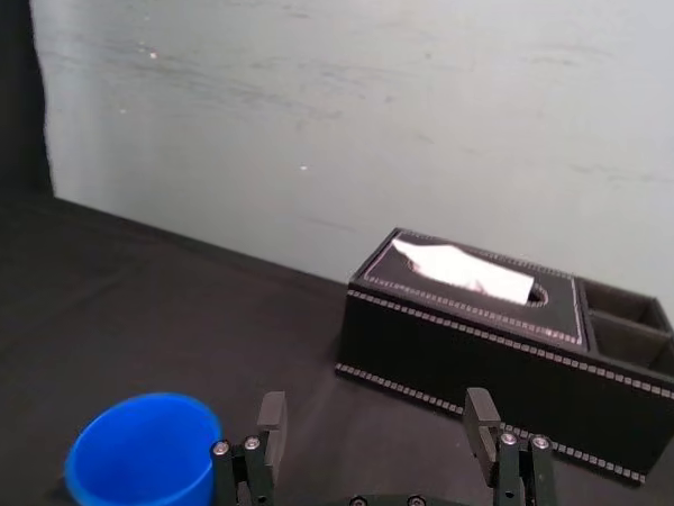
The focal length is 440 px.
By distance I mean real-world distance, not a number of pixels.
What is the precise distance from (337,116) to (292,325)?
0.409 metres

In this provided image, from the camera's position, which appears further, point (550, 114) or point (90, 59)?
point (90, 59)

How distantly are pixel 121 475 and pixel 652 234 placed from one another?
68.6 centimetres

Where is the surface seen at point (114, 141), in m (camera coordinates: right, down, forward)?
(-0.456, -0.229, 0.916)

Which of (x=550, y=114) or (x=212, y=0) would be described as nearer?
(x=550, y=114)

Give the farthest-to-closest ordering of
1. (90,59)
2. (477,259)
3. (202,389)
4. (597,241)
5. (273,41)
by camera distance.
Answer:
(90,59) > (273,41) > (597,241) > (477,259) > (202,389)

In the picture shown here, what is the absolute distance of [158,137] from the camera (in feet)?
2.854

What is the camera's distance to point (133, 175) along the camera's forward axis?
932 mm

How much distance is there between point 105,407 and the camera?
1.050 feet

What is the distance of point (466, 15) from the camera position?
0.596m

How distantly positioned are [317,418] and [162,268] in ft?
0.883

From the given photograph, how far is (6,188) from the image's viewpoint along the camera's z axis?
0.644m

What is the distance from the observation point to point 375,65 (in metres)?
0.666

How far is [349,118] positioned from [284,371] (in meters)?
0.465

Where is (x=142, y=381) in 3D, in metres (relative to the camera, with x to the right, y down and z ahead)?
(-0.152, 0.101, 0.347)

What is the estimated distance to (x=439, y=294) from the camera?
33.1 centimetres

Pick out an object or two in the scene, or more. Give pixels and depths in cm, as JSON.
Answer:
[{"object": "blue cup", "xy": [143, 460], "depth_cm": 23.7}, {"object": "black tissue box", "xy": [495, 349], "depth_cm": 30.7}]

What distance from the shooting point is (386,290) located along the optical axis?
0.327 meters
